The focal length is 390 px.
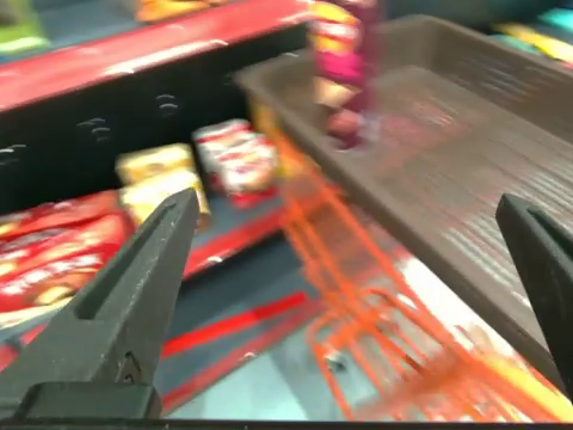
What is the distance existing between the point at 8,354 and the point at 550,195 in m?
0.855

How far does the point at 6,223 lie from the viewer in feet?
2.307

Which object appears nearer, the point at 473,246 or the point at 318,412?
the point at 473,246

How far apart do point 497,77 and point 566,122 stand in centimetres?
11.8

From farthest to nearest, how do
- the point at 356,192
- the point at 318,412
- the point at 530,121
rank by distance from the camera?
1. the point at 318,412
2. the point at 530,121
3. the point at 356,192

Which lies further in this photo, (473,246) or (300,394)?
(300,394)

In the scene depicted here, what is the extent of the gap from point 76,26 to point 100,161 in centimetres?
37.7

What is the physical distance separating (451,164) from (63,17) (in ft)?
1.672

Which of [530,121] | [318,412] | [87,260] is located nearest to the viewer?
[530,121]

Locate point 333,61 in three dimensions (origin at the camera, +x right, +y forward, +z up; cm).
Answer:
(5.3, 43.7, 17.2)

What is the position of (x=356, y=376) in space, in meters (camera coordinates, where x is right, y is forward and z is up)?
(0.183, 1.014, -0.424)

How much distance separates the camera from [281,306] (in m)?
1.074

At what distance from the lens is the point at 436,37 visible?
59.8cm

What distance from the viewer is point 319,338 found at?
3.549 feet

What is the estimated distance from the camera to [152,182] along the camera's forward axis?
0.713m

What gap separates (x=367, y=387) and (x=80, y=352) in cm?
104.4

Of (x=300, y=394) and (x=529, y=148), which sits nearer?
(x=529, y=148)

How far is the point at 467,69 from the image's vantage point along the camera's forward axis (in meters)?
0.577

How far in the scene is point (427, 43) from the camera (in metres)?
0.609

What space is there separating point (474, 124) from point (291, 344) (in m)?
0.784

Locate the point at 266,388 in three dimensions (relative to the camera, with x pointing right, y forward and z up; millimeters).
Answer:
(-50, 1027, -451)

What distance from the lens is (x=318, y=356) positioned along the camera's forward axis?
41.59 inches

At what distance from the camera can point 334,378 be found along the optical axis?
101.3cm
